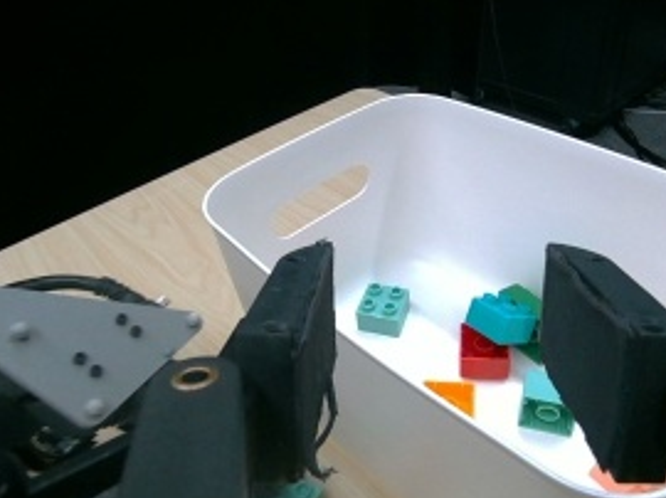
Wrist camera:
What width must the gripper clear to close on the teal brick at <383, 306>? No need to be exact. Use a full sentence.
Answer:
Measured across, the teal brick at <383, 306> comes to 3 centimetres.
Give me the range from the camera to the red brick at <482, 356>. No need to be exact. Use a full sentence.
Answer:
The scene depth at the red brick at <482, 356> is 35 centimetres.
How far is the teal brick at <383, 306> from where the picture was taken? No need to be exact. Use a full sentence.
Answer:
Along the camera's viewing axis, the teal brick at <383, 306> is 38 centimetres out.
